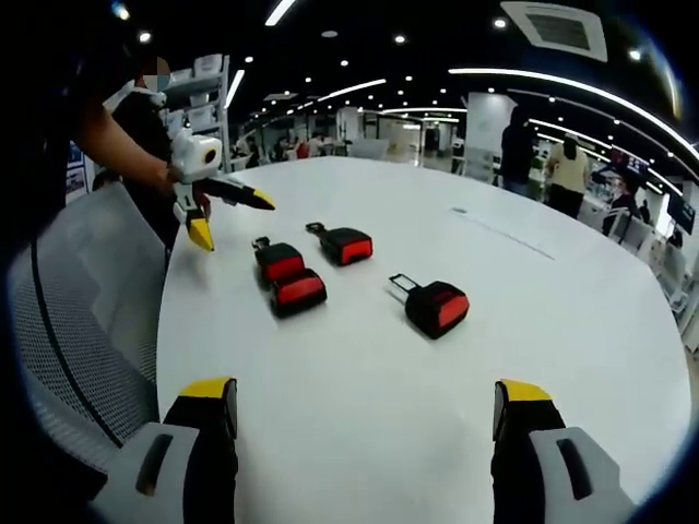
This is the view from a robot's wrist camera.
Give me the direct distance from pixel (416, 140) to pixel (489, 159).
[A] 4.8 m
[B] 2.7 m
[B] 2.7 m
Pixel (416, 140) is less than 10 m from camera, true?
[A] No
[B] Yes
[B] Yes
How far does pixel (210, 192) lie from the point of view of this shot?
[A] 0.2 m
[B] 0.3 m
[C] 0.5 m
[B] 0.3 m
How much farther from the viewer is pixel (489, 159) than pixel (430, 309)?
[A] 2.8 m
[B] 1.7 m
[A] 2.8 m
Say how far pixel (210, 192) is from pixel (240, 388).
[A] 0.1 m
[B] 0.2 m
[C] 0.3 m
[C] 0.3 m
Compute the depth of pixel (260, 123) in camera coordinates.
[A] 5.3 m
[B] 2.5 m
[A] 5.3 m
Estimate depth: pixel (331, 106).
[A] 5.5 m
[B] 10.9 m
[A] 5.5 m
